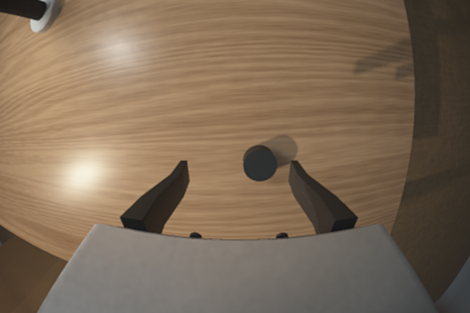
[request] Vertical misalignment, gripper frame, to point column 180, row 75: how much and which way?
A) 5.6 centimetres up B) 5.6 centimetres down
[reply] A
[request] Work out how far left or right the cap is from the claw.
A) 2.8 centimetres to the left B) 2.8 centimetres to the right
[reply] B
[request] Fingers closer to point column 47, row 152 or point column 90, row 59?
A) point column 90, row 59 B) point column 47, row 152
[reply] A
